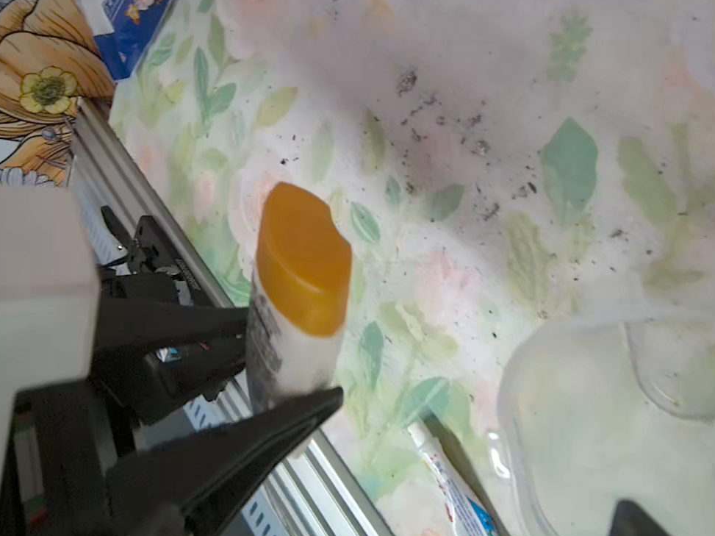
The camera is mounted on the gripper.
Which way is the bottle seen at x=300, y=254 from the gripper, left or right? Left
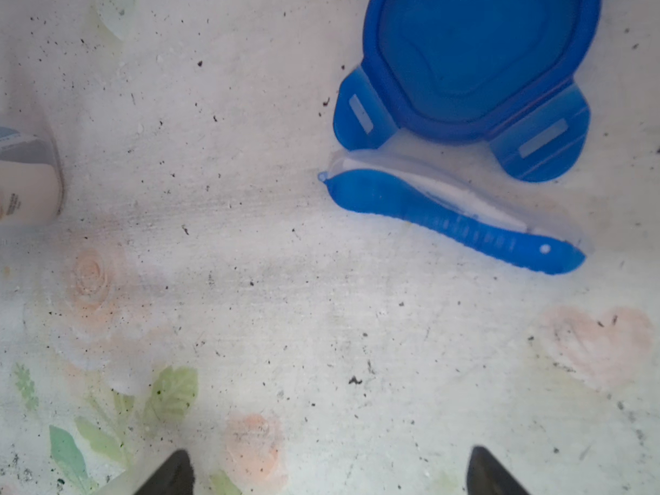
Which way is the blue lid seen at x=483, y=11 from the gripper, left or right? Right
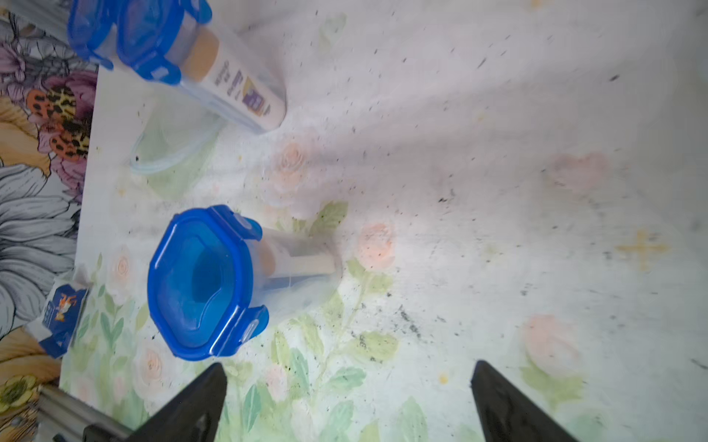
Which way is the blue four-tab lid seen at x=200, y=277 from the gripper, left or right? Left
